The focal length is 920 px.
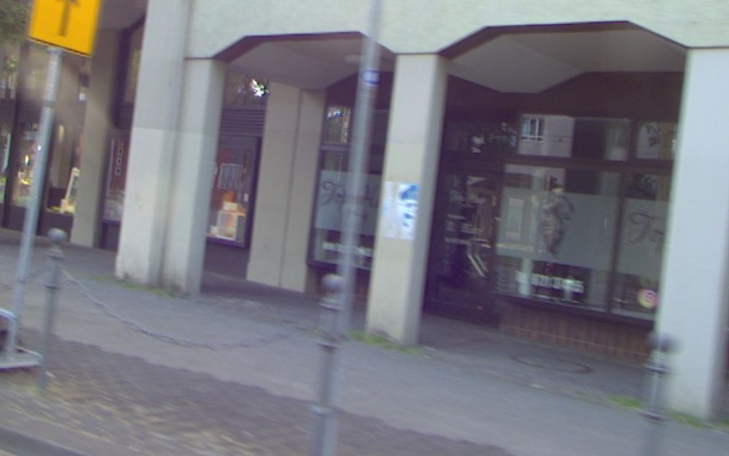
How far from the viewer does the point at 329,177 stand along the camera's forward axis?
46.2 ft

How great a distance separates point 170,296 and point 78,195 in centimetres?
680

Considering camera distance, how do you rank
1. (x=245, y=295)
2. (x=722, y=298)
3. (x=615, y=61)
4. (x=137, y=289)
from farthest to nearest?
(x=245, y=295) > (x=137, y=289) > (x=615, y=61) > (x=722, y=298)

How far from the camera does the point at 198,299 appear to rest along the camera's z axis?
12.0 m

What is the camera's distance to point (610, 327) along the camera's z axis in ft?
38.3

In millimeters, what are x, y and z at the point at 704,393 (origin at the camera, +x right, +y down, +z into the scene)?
(2877, 1359, 8282)

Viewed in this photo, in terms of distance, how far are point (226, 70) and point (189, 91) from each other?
0.58 meters

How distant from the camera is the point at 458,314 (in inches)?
530

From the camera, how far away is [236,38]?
39.1 feet

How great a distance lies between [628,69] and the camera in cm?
1122

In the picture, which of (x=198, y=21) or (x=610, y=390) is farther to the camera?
(x=198, y=21)

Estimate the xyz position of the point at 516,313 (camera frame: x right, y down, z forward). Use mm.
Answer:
(1959, 1080, 12395)

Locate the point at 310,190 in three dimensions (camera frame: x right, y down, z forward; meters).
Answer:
(-0.87, -0.56, 14.29)

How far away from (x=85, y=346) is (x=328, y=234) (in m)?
7.15

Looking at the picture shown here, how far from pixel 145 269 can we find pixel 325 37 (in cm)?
394

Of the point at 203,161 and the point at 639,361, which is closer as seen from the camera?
the point at 639,361

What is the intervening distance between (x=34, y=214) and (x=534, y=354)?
40.0ft

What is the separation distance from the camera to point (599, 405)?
27.5 ft

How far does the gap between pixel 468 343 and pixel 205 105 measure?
4.57m

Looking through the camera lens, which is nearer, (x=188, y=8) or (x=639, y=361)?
(x=639, y=361)

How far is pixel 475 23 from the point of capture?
977 centimetres

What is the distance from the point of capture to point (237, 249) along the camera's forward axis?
15396mm

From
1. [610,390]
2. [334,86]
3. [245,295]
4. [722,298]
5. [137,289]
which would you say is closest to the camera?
[722,298]
